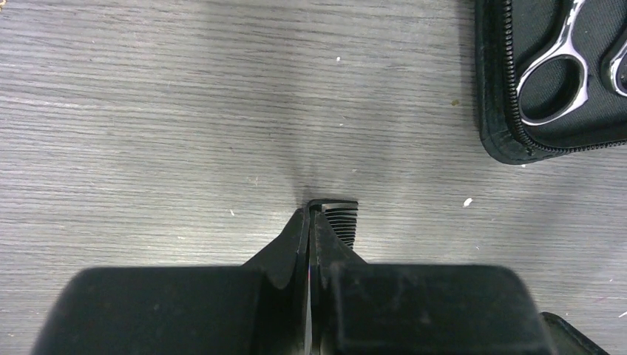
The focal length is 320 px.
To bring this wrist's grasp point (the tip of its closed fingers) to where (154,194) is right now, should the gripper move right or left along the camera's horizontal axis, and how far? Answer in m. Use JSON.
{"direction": "left", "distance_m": 0.069}

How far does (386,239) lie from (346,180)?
46mm

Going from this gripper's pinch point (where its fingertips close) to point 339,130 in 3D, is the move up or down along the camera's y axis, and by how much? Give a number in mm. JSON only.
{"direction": "up", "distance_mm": 38}

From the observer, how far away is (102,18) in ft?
0.33

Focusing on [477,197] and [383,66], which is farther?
[477,197]

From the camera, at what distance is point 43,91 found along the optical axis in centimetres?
11.4

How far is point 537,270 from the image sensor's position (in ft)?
0.63

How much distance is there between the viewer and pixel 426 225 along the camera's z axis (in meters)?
0.16

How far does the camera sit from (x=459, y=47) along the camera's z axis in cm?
11.1

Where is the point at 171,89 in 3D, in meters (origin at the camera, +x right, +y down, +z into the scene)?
(-0.052, -0.032, 0.116)

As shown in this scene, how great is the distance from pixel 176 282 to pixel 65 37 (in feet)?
0.36

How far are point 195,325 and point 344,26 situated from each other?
0.10 meters

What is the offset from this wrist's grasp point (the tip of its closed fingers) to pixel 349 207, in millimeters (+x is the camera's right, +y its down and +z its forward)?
(20, -5, 2)

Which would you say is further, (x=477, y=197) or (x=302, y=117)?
(x=477, y=197)

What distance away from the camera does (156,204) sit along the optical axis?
0.15 metres

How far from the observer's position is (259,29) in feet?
0.35

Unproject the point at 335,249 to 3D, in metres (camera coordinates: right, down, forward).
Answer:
(0.007, 0.022, 0.097)

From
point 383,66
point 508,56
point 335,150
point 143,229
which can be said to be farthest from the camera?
point 143,229

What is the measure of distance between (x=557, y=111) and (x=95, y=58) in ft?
0.54

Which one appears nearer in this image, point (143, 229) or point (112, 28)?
point (112, 28)

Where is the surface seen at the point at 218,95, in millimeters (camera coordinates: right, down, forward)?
(-35, -31, 118)

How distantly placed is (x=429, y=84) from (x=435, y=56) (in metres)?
0.01

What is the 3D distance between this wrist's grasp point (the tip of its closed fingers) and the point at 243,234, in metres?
0.04

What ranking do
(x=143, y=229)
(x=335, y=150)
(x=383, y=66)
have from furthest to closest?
1. (x=143, y=229)
2. (x=335, y=150)
3. (x=383, y=66)

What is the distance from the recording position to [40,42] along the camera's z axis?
0.342ft

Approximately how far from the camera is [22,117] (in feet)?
0.39

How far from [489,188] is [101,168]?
17.5 cm
